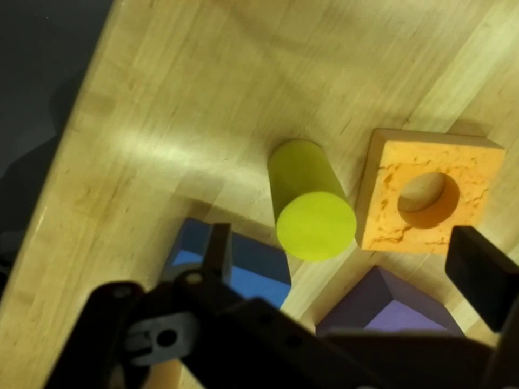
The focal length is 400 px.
In this picture, how far from the camera is the tan square block at (410, 154) (centimeters)? Answer in JSON.

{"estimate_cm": 22.7}

In this picture, how far from the camera is the blue square block at (261, 279) (centimeters)? Answer in JSON.

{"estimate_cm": 24.2}

In this picture, how far from the camera is the purple square block at (384, 306) (centimeters)? Answer in JSON.

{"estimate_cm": 26.0}

In this picture, how far from the camera is the yellow cylindrical block at (314, 214) (centimeters)? Answer in JSON.

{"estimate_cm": 18.1}

Looking at the picture, what's the actual width of the tan square block at (410, 154) (centimeters)? Answer in JSON.

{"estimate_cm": 7.7}

Please work out how wide the yellow cylindrical block at (314, 214) is. Report lengths in centimeters. Answer in JSON.

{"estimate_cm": 3.5}

